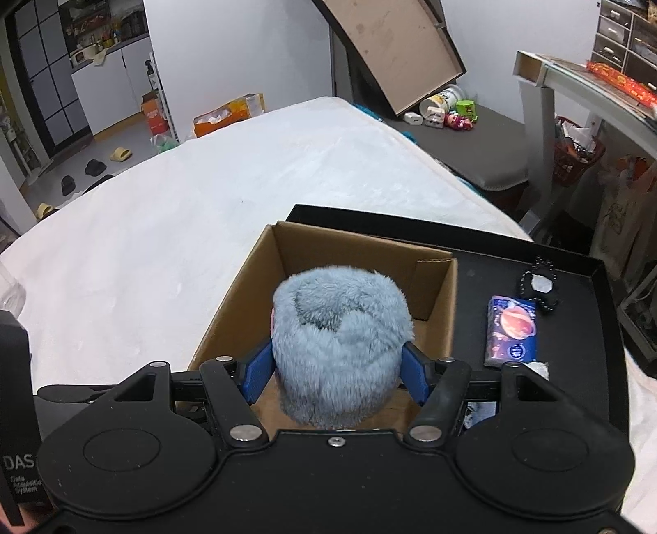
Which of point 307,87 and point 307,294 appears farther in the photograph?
point 307,87

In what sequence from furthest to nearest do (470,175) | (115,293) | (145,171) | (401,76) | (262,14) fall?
(262,14) > (401,76) > (145,171) > (470,175) > (115,293)

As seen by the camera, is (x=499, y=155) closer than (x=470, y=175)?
No

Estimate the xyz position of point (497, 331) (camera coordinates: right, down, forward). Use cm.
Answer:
(15.2, 5.7, 25.9)

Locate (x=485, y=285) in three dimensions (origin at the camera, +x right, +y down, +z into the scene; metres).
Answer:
(0.167, 0.016, 0.315)

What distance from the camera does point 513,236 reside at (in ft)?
1.145

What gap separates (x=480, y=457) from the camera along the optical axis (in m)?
0.046

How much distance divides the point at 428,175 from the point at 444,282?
0.271 meters

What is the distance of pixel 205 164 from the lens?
517 mm

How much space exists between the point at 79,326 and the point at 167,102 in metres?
1.341

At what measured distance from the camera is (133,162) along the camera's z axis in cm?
148.4

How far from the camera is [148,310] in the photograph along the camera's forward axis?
0.316 metres

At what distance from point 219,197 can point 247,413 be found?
0.440m

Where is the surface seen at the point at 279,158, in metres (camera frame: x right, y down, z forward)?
(-0.100, -0.196, 0.503)

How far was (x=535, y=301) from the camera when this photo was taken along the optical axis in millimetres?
286

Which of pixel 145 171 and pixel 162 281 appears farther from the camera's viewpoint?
pixel 145 171

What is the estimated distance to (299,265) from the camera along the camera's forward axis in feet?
0.880

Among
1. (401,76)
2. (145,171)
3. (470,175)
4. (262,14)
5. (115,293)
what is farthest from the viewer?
(262,14)

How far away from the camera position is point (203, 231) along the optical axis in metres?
0.399

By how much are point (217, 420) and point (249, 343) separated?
0.176 m

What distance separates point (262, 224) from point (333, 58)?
150.1cm

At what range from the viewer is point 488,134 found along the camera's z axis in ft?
2.077

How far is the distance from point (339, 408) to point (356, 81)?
0.738 m
